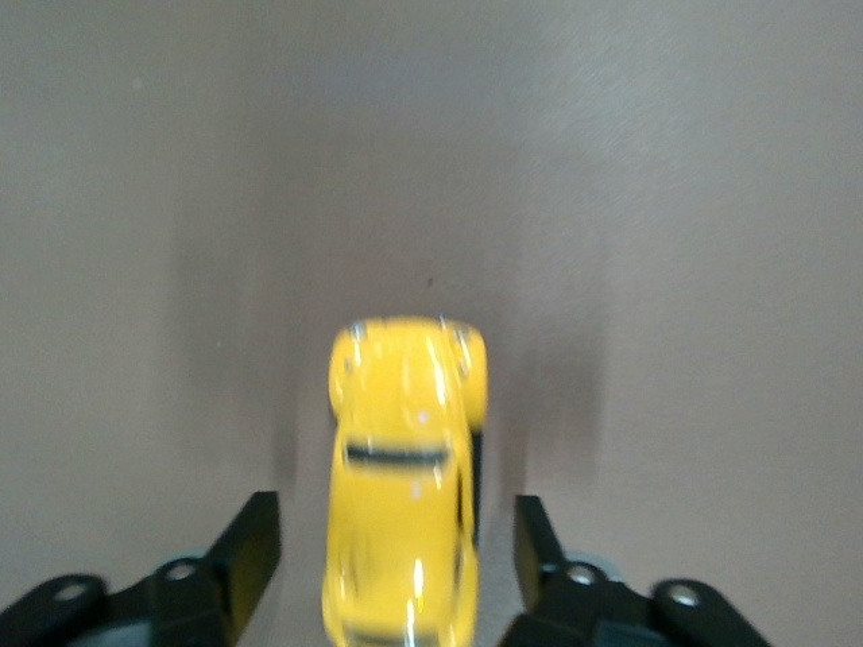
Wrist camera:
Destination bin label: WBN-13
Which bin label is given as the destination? The destination bin label is WBN-13.
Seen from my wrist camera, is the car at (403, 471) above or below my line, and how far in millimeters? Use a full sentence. Looking through the wrist camera, the vertical separation between the gripper's forward line and the car at (403, 471) is 27 mm up.
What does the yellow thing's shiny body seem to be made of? Painted metal or glossy plastic
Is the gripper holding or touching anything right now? No, its jaws are open on either side of a yellow toy car without appearing to touch it.
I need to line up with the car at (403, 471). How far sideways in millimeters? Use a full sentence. The lateral shift required before the jaws line up with the car at (403, 471) is 3 mm right.
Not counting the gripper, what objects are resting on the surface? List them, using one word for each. Car
